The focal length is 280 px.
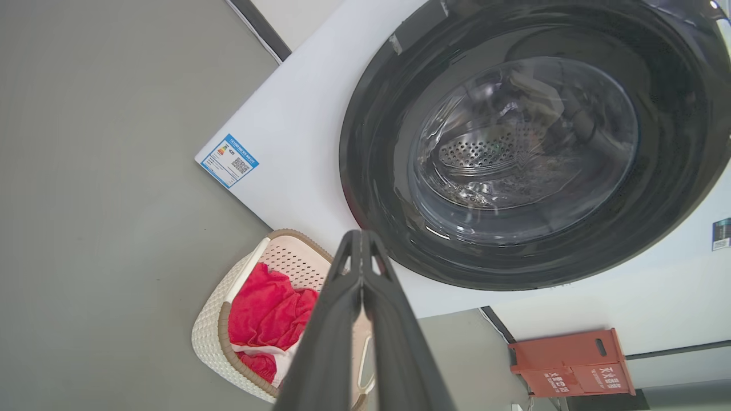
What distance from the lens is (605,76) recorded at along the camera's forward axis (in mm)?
314

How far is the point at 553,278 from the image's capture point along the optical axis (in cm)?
46.5

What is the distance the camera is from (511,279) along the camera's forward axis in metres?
0.49
